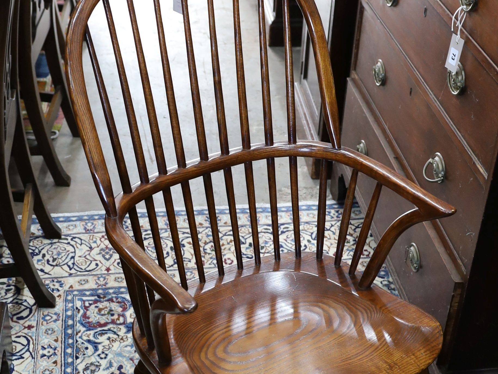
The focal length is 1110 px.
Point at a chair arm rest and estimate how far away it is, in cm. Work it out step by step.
Pixel: (400, 185)
Edge pixels: (341, 149), (452, 214)
Size in pixels = √((452 - 341)² + (214 - 149)²) = 129 px
Real size ≈ 20.7 cm
Distance = focal length × real size / size in pixels = 1110 × 20.7 / 129 = 178.1 cm
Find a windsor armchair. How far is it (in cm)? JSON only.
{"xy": [261, 302], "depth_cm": 191.0}
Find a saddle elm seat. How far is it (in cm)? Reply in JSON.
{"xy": [286, 351], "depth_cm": 180.8}
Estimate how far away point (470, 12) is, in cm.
188.0
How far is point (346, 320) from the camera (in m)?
1.869
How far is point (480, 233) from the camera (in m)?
1.901
